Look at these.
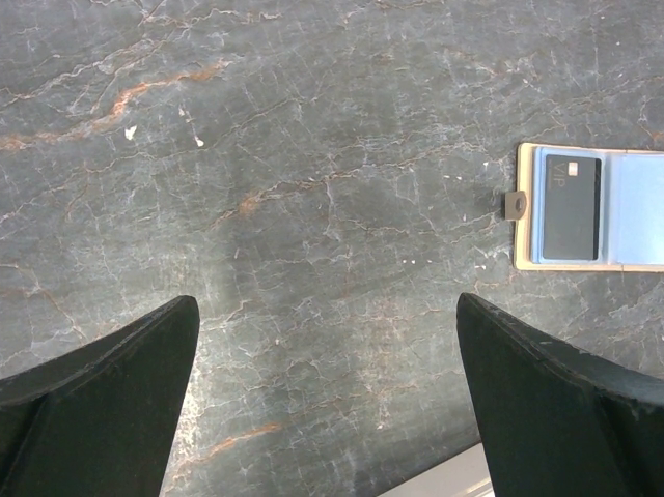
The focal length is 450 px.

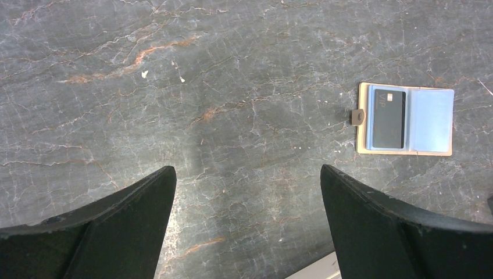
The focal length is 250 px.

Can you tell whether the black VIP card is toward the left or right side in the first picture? right
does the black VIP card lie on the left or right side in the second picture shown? right
